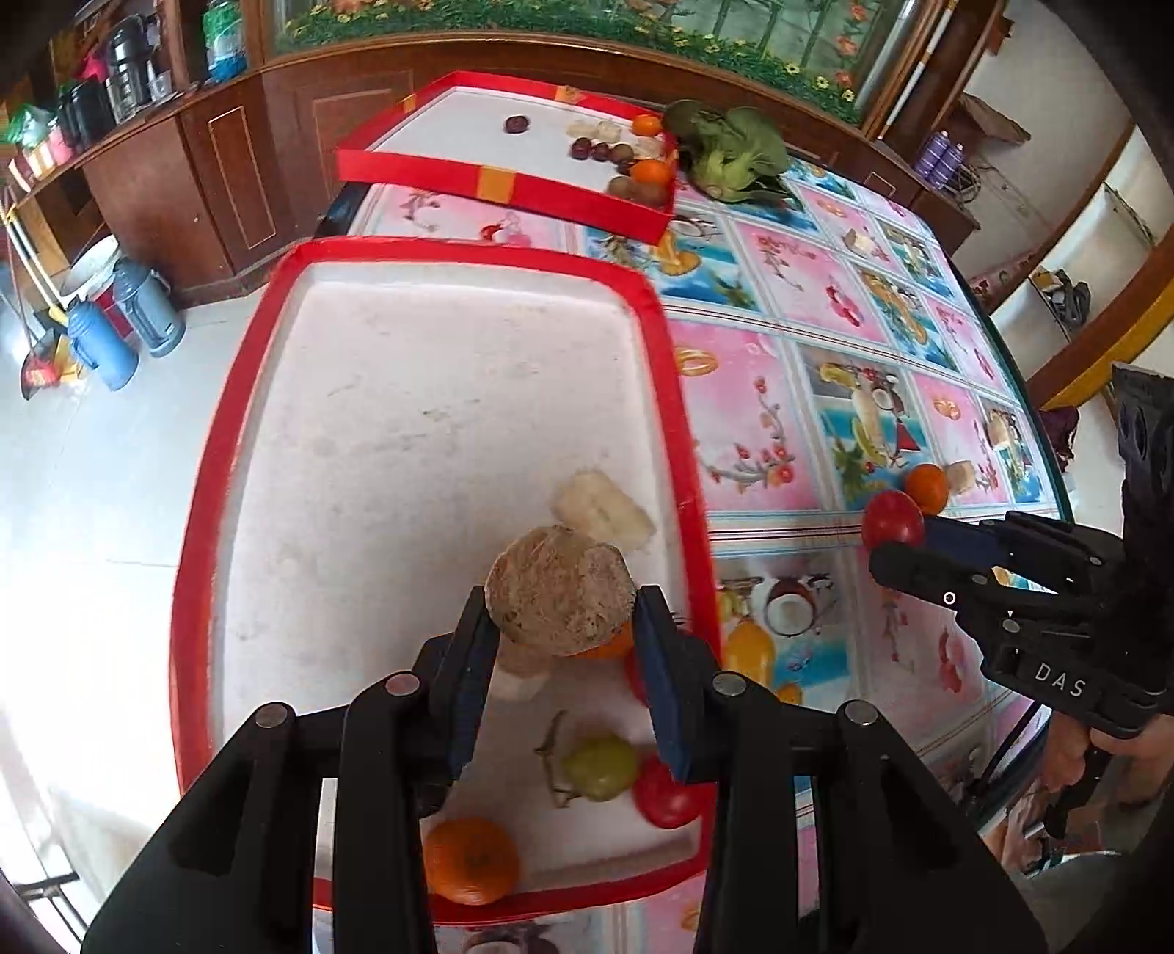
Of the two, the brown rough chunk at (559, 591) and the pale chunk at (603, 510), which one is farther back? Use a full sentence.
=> Between the brown rough chunk at (559, 591) and the pale chunk at (603, 510), the greater distance from the camera belongs to the pale chunk.
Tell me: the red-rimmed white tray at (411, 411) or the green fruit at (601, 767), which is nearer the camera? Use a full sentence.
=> Comparing the red-rimmed white tray at (411, 411) with the green fruit at (601, 767), the nearer to the camera is the green fruit.
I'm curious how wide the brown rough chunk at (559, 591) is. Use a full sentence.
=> The physical width of the brown rough chunk at (559, 591) comes out to 3.5 cm.
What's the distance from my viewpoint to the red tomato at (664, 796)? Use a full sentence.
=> From the lens, the red tomato at (664, 796) is about 13.2 cm away.
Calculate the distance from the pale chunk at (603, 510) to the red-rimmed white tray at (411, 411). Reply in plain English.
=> Straight-line distance, the pale chunk at (603, 510) to the red-rimmed white tray at (411, 411): 9.9 cm.
